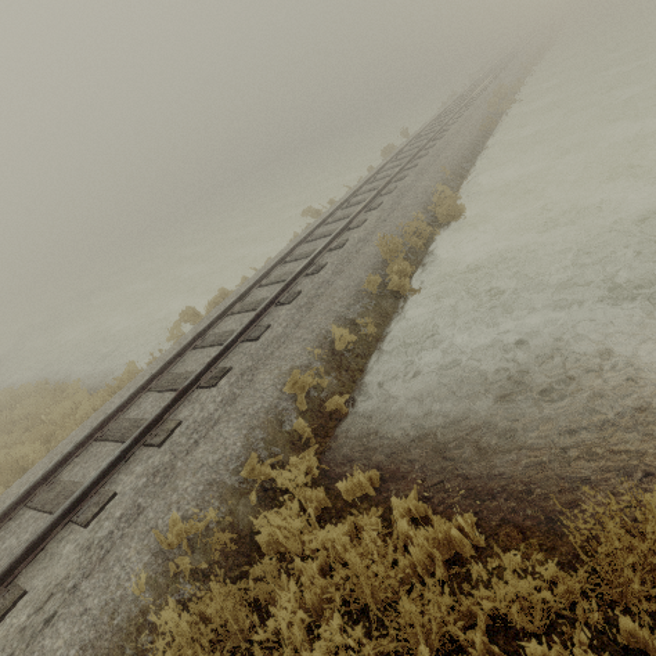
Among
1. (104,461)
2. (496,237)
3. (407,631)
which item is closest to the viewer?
(407,631)

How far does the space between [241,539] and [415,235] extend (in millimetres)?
7792

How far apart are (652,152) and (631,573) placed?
1185cm

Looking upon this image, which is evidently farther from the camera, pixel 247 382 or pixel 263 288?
pixel 263 288

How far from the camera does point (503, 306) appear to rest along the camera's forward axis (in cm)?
780

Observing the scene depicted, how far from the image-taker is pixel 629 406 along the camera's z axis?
503 centimetres

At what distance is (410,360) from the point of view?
741 cm

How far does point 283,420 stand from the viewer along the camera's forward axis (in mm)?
6498

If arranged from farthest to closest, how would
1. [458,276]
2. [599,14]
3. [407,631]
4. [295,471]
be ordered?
[599,14] → [458,276] → [295,471] → [407,631]

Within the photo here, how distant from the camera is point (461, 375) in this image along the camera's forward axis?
6550 mm

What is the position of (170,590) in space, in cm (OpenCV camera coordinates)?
(-167, 275, 468)

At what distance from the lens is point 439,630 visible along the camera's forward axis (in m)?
3.54

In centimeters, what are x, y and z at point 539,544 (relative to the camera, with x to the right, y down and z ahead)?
(176, 182, 409)

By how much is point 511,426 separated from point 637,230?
5.30 meters

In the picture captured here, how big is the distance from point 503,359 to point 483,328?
979 mm

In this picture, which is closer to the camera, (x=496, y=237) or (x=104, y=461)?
(x=104, y=461)

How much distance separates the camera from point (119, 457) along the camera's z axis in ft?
21.4

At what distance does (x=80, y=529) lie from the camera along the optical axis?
5.62 meters

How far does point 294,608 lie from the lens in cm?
388

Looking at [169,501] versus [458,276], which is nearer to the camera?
[169,501]
